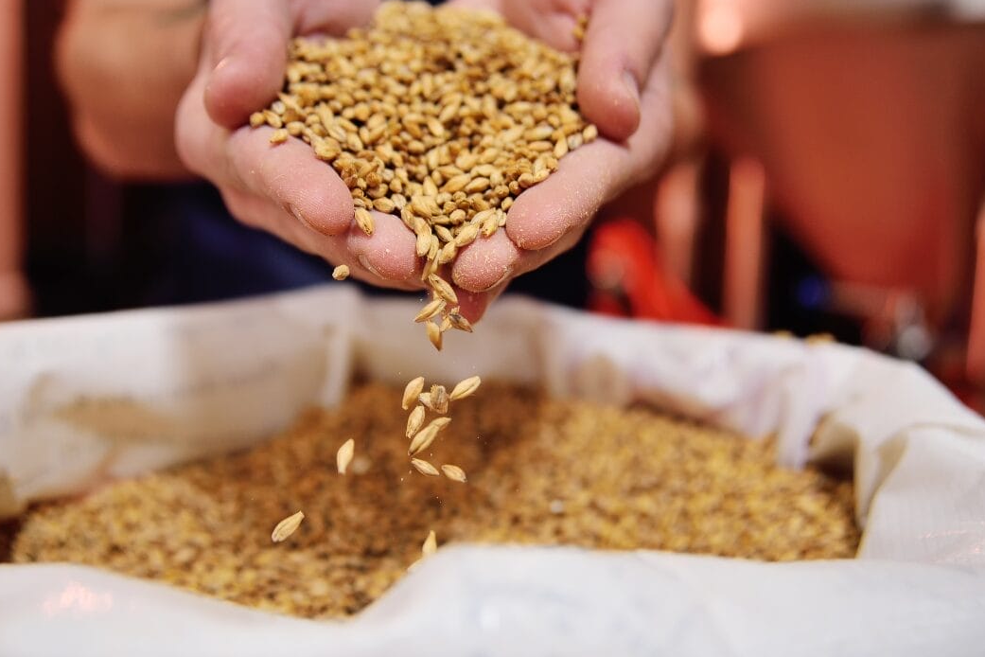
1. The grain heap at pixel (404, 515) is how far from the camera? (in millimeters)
About 418 mm from the camera.
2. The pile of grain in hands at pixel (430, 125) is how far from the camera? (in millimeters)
About 383 mm from the camera.
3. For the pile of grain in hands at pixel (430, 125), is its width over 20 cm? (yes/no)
no
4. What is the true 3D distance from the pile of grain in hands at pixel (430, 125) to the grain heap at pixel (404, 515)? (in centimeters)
Around 14 cm.
